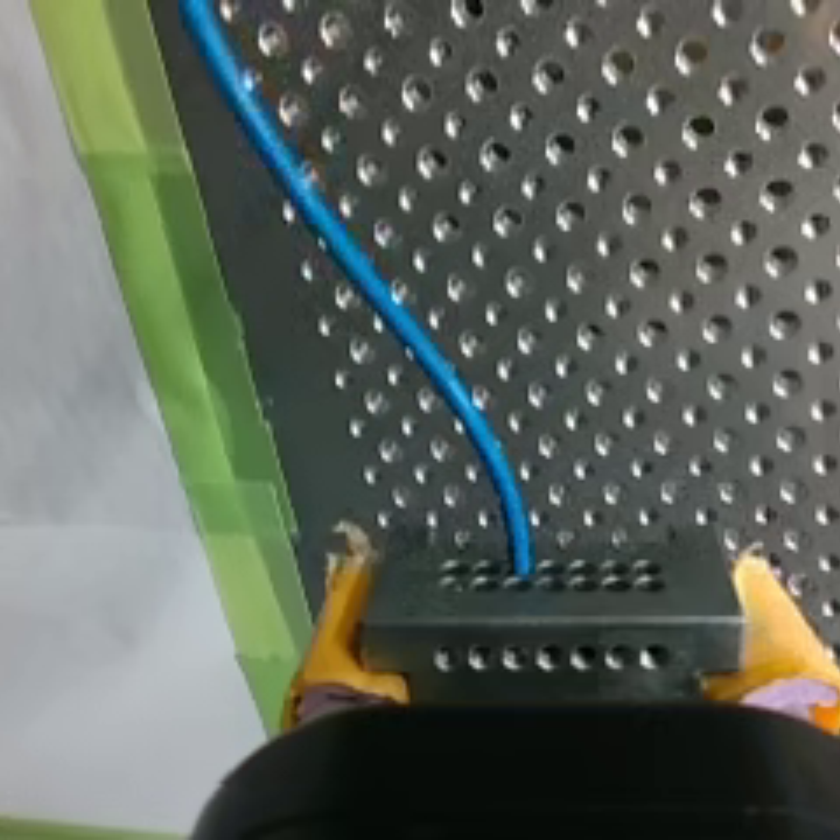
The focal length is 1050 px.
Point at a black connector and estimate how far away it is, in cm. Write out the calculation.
Location: (558, 631)
Edges: (365, 619), (739, 614)
Apparent size = sqrt((739 - 365)^2 + (619 - 614)^2) = 374 px
Real size ≈ 4.0 cm
Depth = focal length * real size / apparent size = 1050 * 4.0 / 374 = 11.2 cm
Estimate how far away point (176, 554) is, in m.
0.437
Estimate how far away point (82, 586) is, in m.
0.467
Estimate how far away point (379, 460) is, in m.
0.383
